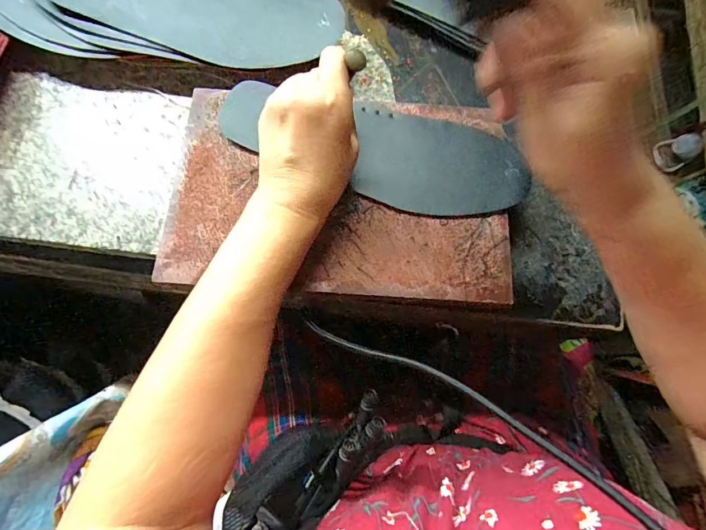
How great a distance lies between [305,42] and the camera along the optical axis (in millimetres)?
356

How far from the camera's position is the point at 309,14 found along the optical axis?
355mm

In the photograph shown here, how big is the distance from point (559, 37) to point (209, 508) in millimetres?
306

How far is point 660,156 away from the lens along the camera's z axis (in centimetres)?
102.0

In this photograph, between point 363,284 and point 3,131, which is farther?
point 3,131

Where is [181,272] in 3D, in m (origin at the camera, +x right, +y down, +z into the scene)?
(-0.133, 0.006, 0.308)

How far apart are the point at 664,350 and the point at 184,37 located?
17.60 inches

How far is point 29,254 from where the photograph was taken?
35.8 centimetres

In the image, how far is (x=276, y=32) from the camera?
35.9cm

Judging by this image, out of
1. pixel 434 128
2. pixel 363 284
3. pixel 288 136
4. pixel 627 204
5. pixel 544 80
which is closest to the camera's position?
pixel 544 80

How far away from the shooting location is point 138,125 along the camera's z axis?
0.366 meters

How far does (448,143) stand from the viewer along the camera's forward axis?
0.344 metres

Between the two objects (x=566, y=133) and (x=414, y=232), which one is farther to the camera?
(x=414, y=232)

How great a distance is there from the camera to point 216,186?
1.080 ft

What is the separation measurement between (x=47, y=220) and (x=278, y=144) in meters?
0.226

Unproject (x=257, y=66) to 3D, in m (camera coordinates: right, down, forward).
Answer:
(-0.087, -0.181, 0.361)

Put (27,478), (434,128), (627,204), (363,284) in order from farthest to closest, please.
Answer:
(27,478)
(434,128)
(363,284)
(627,204)

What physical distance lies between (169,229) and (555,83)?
0.917 feet

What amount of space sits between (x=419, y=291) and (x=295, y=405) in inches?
10.34

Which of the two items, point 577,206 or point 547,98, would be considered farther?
point 577,206

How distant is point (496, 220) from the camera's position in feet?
1.079

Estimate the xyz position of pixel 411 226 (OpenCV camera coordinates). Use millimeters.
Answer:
(48, -32, 325)

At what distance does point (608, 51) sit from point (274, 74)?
0.279 metres
